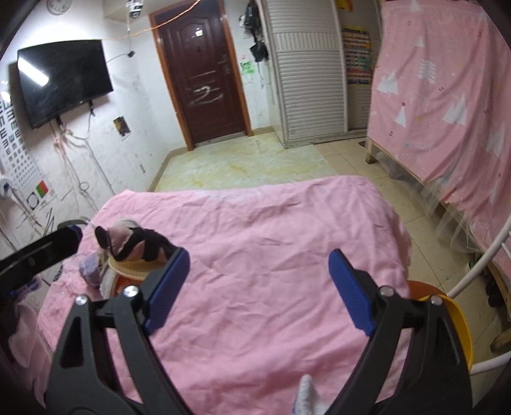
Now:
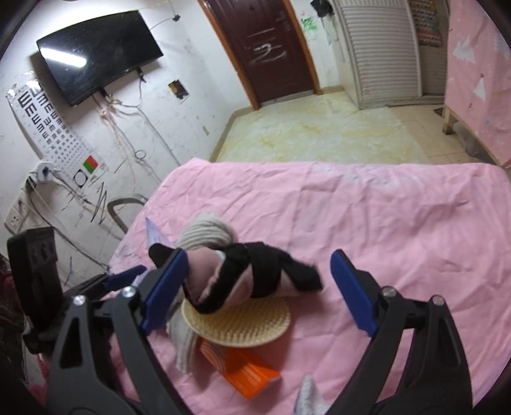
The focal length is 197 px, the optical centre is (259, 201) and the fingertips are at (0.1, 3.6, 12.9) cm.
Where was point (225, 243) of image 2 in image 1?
[134, 227]
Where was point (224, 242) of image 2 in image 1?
[133, 227]
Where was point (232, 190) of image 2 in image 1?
[146, 209]
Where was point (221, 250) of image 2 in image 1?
[131, 229]
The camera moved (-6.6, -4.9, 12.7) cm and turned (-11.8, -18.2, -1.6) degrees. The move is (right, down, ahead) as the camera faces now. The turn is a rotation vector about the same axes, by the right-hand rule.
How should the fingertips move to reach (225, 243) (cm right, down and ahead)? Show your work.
Match in image 1: (134, 227)
Lens distortion: too large to triangulate
Depth ≈ 15.5 cm
Right of the camera = (x - centre x) × depth / focal length = (225 - 259) × 15.5 / 197 = -2.7 cm
Down from the camera = (y - centre y) × depth / focal length = (243 - 201) × 15.5 / 197 = 3.3 cm
Offset = (right, down, depth) - fingertips = (-2.7, 3.3, 15.5) - (0.1, 3.6, 12.9) = (-2.8, -0.3, 2.6) cm
Between the fingers? no
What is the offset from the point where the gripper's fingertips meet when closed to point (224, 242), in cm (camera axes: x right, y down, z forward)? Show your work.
Match in image 1: (133, 227)
Lens distortion: too large to triangulate
Depth ≈ 15.4 cm
Right of the camera = (x - centre x) × depth / focal length = (224 - 259) × 15.4 / 197 = -2.7 cm
Down from the camera = (y - centre y) × depth / focal length = (242 - 201) × 15.4 / 197 = 3.2 cm
Offset = (right, down, depth) - fingertips = (-2.7, 3.2, 15.4) - (0.1, 3.6, 12.9) = (-2.8, -0.4, 2.5) cm
Between the fingers? no
